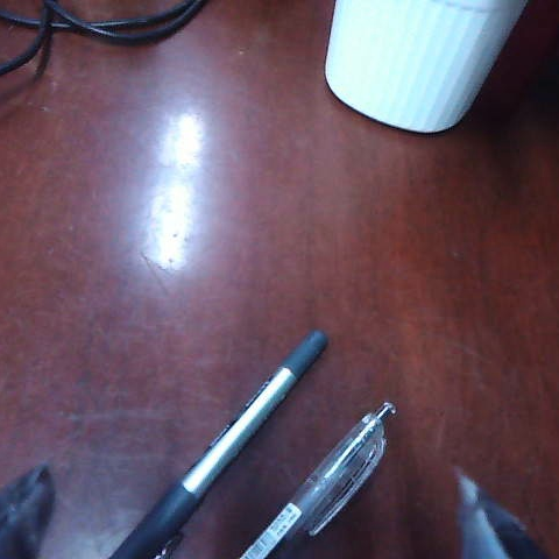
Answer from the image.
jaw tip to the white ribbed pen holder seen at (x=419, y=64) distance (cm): 22.6
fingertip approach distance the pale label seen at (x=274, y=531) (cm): 5.6
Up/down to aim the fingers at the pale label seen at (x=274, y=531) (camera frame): down
